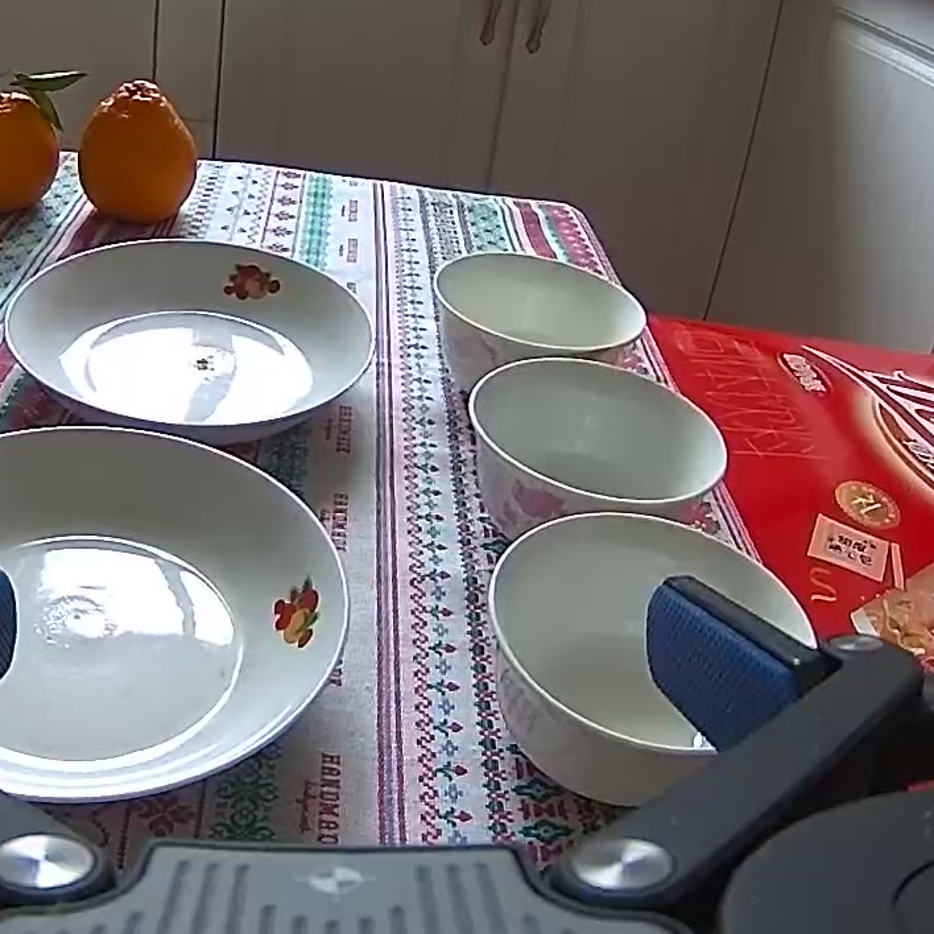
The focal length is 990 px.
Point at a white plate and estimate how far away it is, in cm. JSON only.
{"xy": [203, 342], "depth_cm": 52.4}
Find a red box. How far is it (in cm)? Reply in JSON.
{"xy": [929, 508], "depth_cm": 47.4}
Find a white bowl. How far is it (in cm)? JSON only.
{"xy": [569, 437], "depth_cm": 44.0}
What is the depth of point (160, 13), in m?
1.23
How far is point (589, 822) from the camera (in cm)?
28.2
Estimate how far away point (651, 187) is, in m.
1.36
